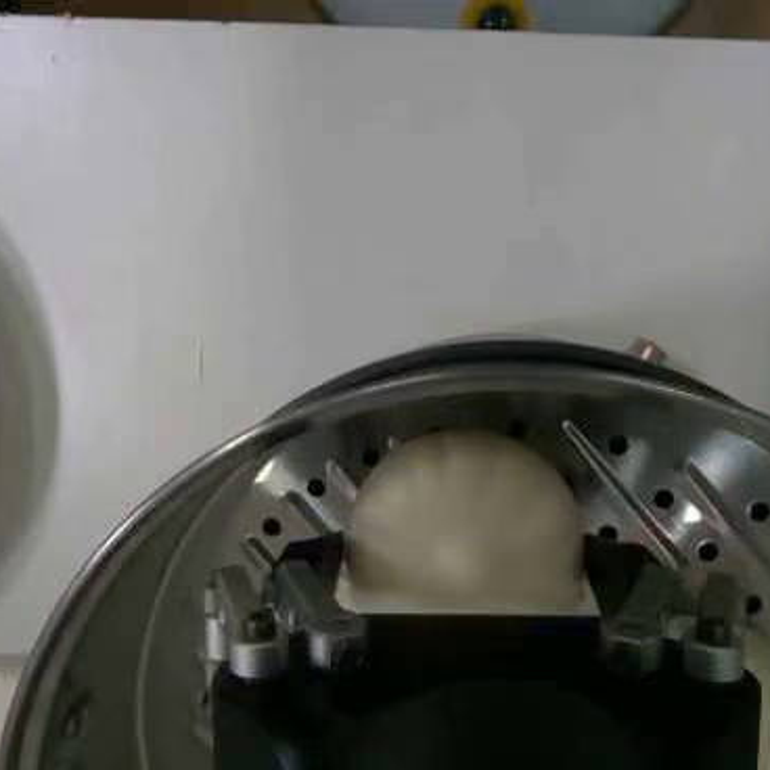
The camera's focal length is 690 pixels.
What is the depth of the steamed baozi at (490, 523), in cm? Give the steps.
Real size ~ 8.1 cm
Edge pixels: (348, 523), (582, 523)
Size in pixels = 582 - 348 = 234 px
Distance = focal length * real size / size in pixels = 690 * 8.1 / 234 = 23.9 cm
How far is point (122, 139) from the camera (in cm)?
38.3
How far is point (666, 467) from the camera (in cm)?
23.8
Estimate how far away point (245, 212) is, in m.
0.384
